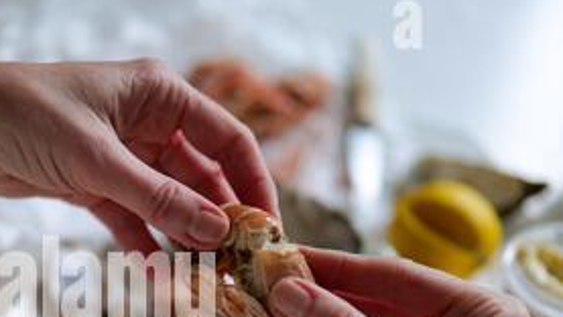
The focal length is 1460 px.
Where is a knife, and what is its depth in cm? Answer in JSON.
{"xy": [364, 151], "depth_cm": 96.1}
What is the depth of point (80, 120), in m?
0.724
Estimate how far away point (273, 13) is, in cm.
108.3
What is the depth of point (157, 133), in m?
0.793
